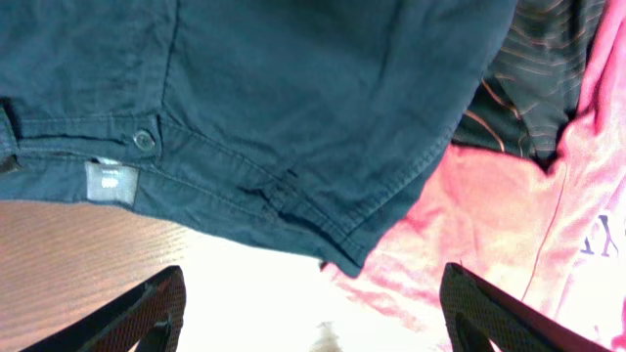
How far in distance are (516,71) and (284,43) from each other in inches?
6.90

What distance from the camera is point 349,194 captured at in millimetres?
257

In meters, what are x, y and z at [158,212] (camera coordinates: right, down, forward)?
(-0.125, 0.032, 0.262)

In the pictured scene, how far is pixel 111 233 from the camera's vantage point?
0.864 ft

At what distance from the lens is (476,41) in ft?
0.748

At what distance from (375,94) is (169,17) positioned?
164 mm

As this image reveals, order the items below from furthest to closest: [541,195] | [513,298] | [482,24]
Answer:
[541,195] > [482,24] > [513,298]

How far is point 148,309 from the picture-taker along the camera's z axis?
0.243 ft

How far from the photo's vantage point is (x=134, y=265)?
0.270 meters

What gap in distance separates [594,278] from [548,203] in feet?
0.295

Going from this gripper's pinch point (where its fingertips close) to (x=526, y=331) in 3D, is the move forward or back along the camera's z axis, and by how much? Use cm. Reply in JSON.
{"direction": "back", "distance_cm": 3.6}

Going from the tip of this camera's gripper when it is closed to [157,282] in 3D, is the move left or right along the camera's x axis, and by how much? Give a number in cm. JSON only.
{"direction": "left", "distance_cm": 3.8}

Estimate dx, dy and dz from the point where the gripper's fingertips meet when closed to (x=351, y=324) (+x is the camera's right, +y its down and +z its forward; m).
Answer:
(0.038, 0.103, 0.197)

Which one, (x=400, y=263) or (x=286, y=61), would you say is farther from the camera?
(x=400, y=263)

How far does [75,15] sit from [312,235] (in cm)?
24.4

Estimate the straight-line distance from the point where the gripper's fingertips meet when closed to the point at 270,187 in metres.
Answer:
0.169

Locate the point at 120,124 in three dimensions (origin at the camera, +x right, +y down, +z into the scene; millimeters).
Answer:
(-148, -39, 247)

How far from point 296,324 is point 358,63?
0.758ft

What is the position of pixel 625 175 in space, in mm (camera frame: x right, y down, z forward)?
(262, 1, 261)

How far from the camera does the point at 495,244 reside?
26.5 centimetres

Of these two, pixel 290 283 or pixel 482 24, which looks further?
pixel 290 283

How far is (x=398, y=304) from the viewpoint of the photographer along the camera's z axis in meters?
0.281

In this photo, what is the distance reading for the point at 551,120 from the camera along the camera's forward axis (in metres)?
0.244

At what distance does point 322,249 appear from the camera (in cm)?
26.9

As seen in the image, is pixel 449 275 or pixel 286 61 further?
pixel 286 61

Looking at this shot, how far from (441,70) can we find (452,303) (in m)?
0.195

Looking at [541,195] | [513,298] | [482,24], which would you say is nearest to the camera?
[513,298]
